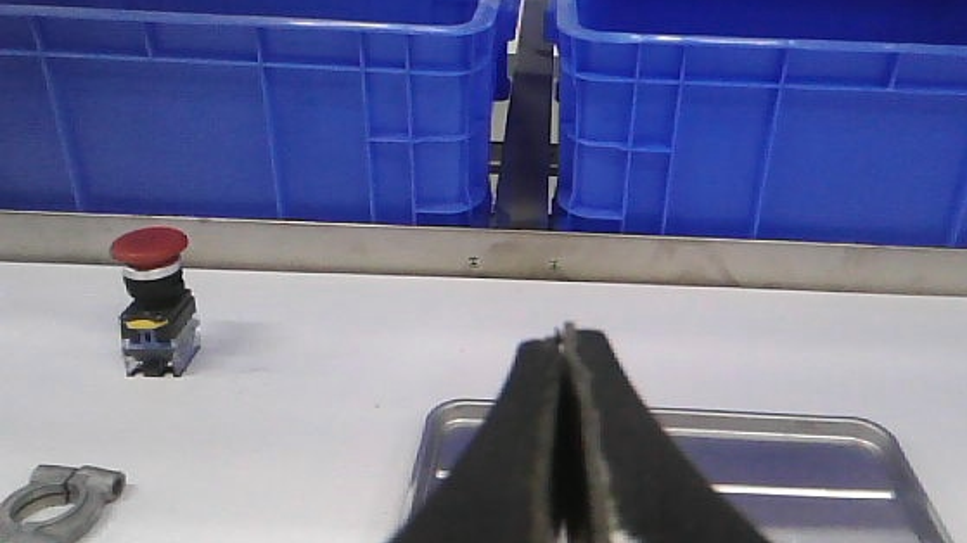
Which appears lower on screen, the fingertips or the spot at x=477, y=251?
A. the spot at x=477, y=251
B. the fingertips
B.
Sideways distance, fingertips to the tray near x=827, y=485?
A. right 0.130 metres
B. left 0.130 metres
A.
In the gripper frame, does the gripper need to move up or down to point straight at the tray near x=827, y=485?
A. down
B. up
A.
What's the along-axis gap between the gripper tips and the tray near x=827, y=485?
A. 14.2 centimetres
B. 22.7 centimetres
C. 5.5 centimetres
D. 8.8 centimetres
B.
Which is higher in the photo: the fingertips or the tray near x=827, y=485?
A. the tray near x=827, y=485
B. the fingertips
B.
